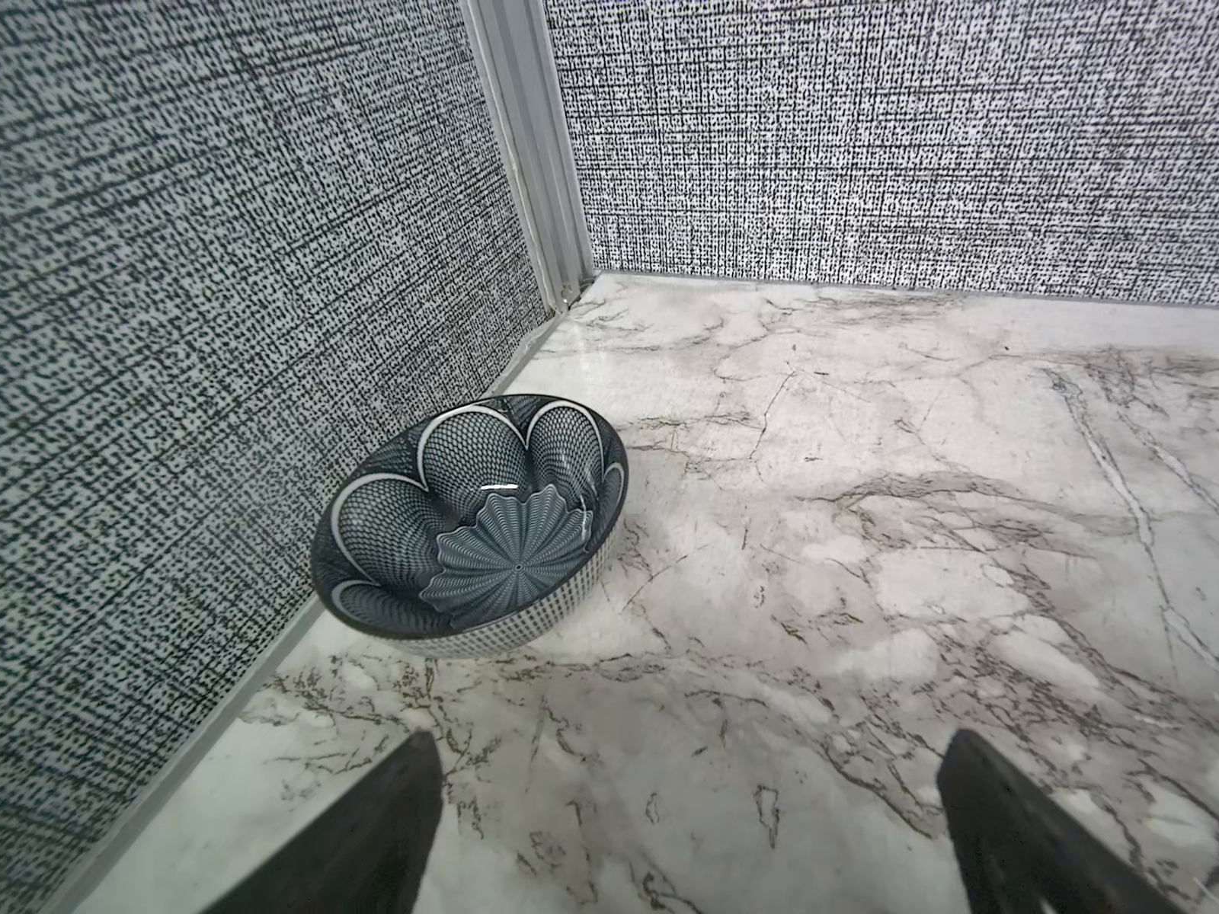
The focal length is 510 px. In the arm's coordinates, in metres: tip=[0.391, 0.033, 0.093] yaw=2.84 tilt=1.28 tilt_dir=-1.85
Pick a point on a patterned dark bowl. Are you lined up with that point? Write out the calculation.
Patterned dark bowl: at (471, 522)
Where the gripper would land, going straight down: (704, 880)
Error right in the picture ≈ -0.102 m
Error up in the picture ≈ 0.122 m
Picture right, in the arm's axes = (cos(yaw), sin(yaw)) = (cos(2.84), sin(2.84)) = (-0.955, 0.297)
Picture up, in the arm's axes = (-sin(yaw), cos(yaw)) = (-0.297, -0.955)
Move = error right · picture right + error up · picture up = -0.102 · (-0.955, 0.297) + 0.122 · (-0.297, -0.955) = (0.061, -0.147) m
Target = tip + move = (0.391, 0.033) + (0.061, -0.147) = (0.452, -0.114) m
Length of the move = √(0.061² + (-0.147)²) = 0.159 m
Lined up (within 0.02 m)? 0.159 ≥ 0.02, so no
